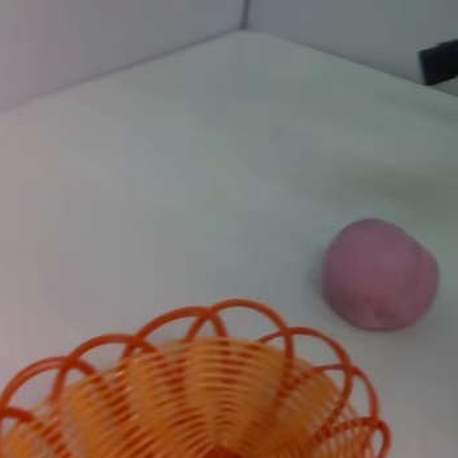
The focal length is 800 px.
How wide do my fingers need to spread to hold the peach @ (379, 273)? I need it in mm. 62 millimetres
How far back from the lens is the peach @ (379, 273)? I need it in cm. 40 centimetres
